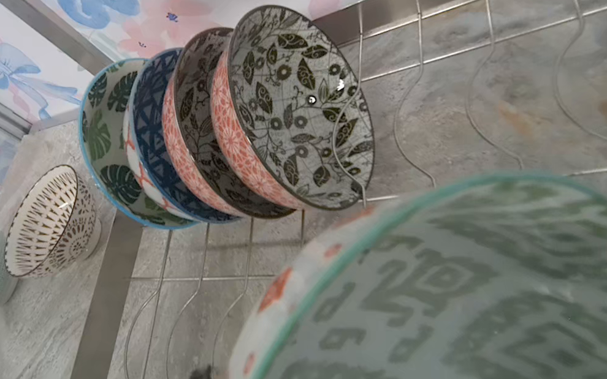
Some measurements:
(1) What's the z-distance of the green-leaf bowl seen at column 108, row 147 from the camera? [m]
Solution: ~0.252 metres
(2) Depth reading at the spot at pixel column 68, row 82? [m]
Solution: ~0.553 metres
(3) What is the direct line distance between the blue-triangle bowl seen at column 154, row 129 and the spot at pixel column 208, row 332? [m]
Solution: ~0.155 metres
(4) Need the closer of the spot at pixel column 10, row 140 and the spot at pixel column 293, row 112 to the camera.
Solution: the spot at pixel column 293, row 112
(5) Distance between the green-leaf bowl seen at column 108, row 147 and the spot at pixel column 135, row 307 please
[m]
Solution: ~0.159 metres
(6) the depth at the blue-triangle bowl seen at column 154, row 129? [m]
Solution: ~0.230 metres
